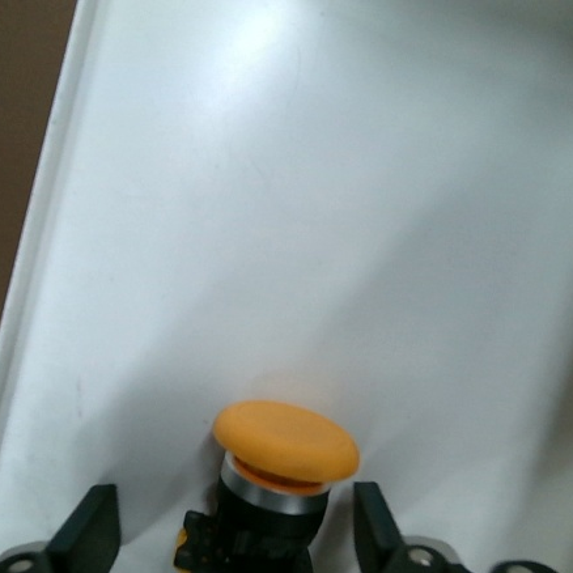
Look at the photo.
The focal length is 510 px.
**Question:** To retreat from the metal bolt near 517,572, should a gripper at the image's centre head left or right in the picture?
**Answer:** Left

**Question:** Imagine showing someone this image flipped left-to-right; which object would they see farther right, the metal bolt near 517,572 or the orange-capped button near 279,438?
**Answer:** The orange-capped button

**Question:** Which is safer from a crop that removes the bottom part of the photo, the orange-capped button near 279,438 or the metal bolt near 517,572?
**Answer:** The orange-capped button

